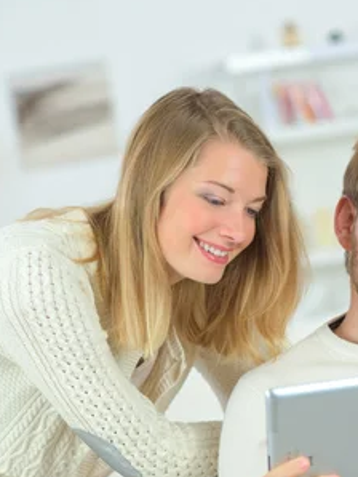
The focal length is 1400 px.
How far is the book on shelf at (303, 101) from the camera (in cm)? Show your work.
Edge pixels: (275, 104), (330, 104)
Actual size: about 22.2 cm
Size in the image = 330 - 275 = 55 px
Depth = focal length * actual size / size in the image = 1400 * 22.2 / 55 = 565.1 cm
